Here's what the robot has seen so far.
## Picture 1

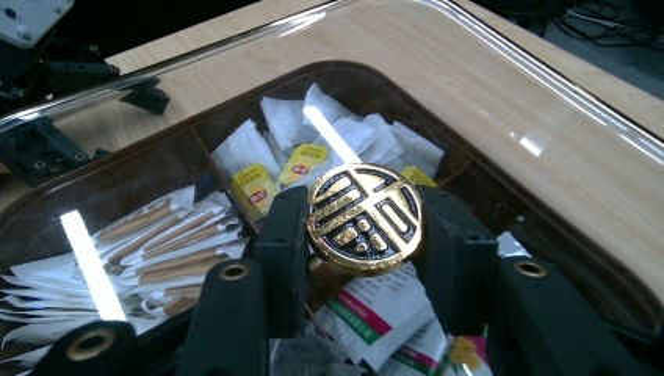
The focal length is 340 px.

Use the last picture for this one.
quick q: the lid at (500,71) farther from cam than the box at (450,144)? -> yep
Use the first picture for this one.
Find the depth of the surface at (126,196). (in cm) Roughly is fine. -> approximately 21 cm
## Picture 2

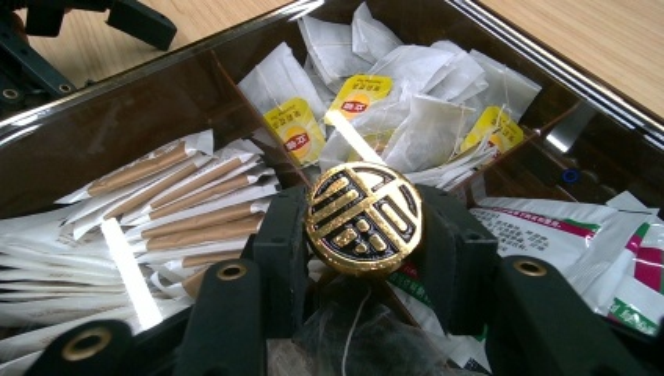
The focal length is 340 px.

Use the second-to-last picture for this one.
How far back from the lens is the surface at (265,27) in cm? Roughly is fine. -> approximately 39 cm
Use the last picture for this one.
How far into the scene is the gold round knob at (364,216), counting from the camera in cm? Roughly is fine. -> approximately 9 cm
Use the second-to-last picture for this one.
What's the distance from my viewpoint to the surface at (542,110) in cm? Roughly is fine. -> approximately 30 cm
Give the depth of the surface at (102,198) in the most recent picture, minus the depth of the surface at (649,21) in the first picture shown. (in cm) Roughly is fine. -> -116 cm
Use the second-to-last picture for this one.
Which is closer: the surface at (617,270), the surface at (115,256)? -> the surface at (617,270)
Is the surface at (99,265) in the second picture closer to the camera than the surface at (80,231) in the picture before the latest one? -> yep
